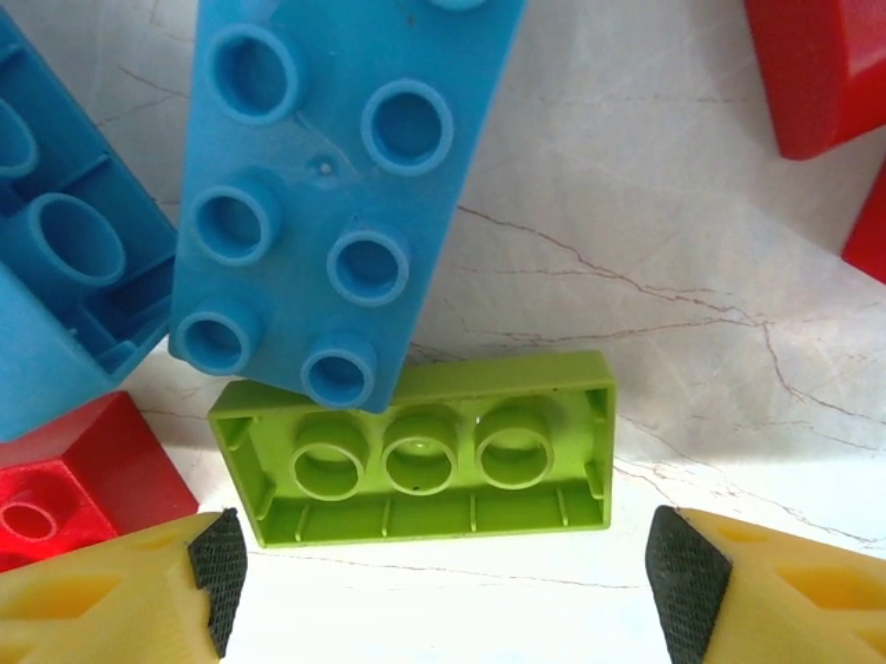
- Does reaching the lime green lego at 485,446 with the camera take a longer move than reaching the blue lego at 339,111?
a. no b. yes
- b. yes
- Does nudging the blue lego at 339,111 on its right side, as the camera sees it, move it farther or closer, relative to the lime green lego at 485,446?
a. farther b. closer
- a. farther
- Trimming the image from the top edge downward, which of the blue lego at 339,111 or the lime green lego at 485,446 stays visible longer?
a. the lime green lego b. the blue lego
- a. the lime green lego
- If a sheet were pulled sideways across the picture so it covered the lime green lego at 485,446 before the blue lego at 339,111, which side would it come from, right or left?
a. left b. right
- b. right
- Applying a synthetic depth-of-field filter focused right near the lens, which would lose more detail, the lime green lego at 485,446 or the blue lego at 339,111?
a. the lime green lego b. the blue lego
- a. the lime green lego
